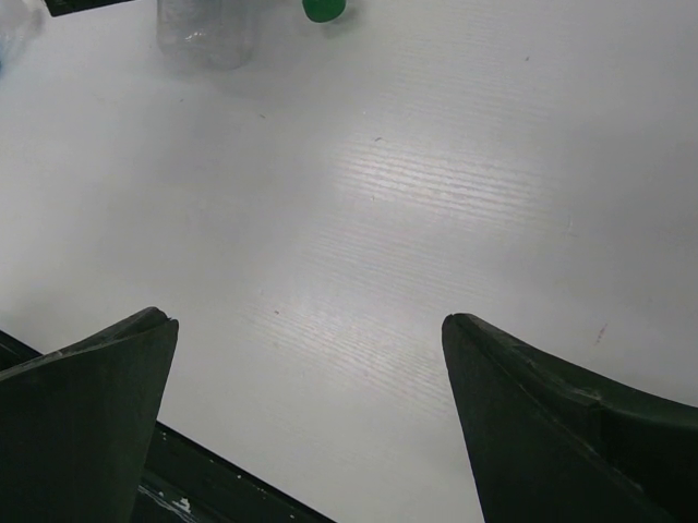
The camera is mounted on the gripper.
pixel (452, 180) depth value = 13.9 in
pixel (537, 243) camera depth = 13.1 in
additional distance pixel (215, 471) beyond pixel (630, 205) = 4.1 in
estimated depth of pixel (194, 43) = 16.8 in
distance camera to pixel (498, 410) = 4.2 in
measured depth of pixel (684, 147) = 12.1 in
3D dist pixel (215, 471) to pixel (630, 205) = 15.5 in
